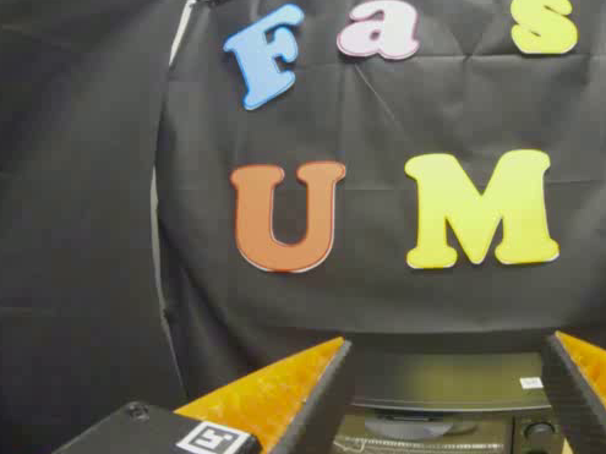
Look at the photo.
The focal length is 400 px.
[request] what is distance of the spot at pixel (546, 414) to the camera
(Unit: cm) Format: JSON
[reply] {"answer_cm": 35.4}
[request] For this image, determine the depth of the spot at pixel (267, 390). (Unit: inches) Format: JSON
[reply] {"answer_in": 4.7}
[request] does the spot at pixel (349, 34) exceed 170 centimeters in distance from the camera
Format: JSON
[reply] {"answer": false}
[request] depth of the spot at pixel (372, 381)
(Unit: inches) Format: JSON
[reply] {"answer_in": 21.6}
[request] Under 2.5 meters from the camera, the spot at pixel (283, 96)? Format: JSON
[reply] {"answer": true}
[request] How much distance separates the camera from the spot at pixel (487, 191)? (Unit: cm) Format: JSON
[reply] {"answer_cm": 84.3}
